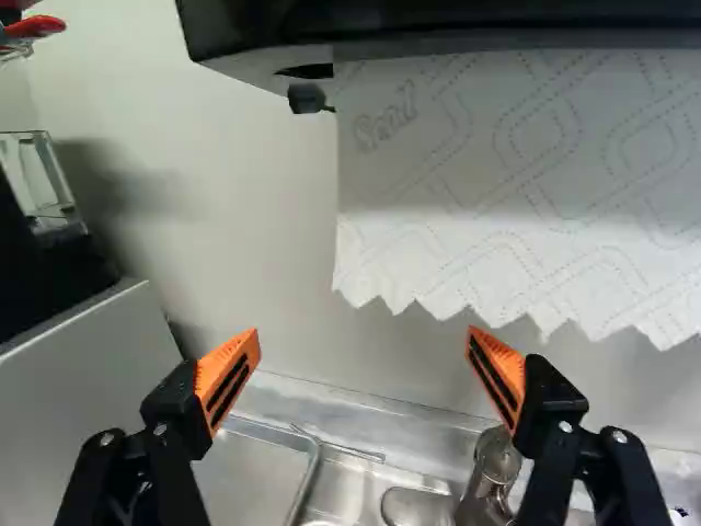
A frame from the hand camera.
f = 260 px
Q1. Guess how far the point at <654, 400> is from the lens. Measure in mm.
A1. About 328 mm

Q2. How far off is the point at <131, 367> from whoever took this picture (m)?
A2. About 0.353 m

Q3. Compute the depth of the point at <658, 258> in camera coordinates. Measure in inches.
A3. About 4.1 in

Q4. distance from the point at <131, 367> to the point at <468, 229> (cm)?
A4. About 45.5 cm

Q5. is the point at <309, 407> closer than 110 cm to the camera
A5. Yep

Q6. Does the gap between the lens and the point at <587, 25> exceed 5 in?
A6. Nope

